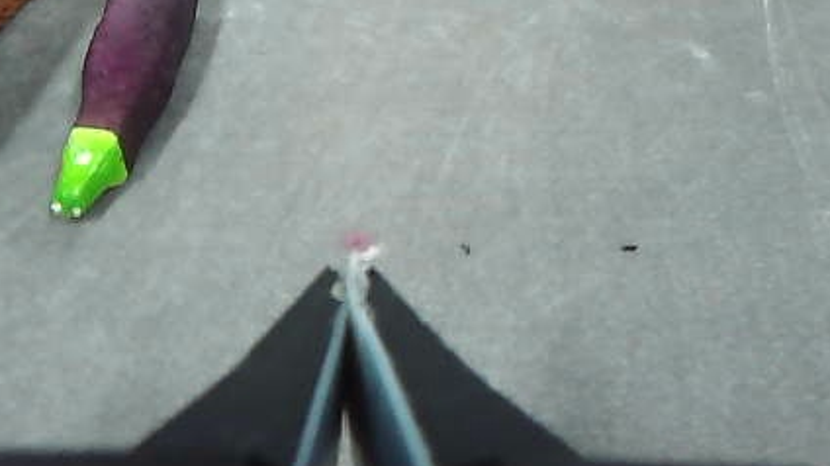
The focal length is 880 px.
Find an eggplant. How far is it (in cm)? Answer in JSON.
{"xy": [138, 47], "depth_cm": 35.3}
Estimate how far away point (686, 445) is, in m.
0.231
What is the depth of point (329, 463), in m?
0.106
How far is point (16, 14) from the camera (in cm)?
44.4
